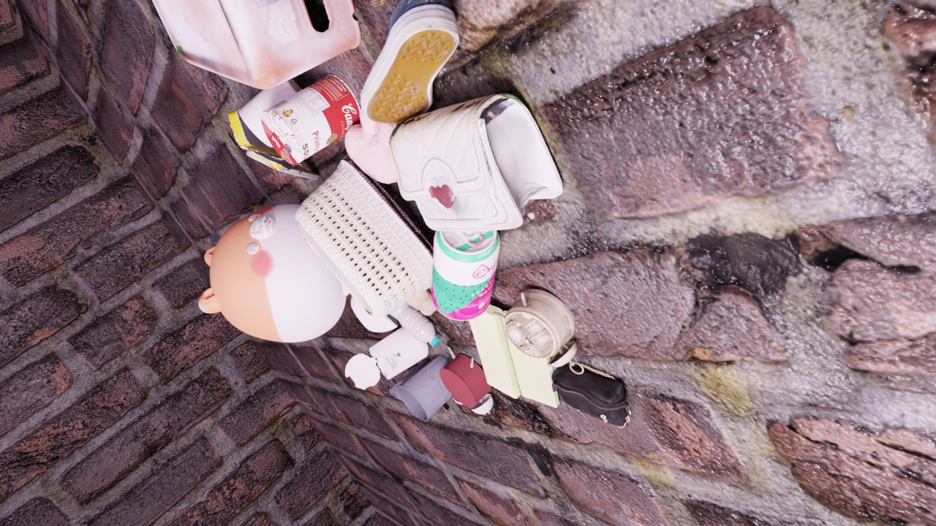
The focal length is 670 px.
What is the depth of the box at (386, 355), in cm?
132.6
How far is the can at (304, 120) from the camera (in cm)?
97.3
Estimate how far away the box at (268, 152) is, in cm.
113.7
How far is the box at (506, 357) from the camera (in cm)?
103.5
